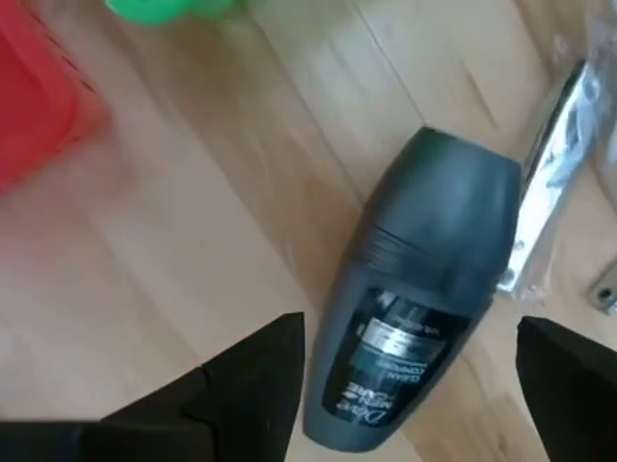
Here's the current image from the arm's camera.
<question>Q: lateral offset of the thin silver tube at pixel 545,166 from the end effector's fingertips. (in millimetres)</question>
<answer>49 millimetres right.</answer>
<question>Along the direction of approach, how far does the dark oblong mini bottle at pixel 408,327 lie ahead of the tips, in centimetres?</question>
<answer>Around 1.5 centimetres.</answer>
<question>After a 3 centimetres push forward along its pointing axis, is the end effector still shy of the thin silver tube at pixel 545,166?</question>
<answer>Yep.</answer>
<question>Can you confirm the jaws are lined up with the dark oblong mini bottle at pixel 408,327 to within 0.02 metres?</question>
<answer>Yep.</answer>
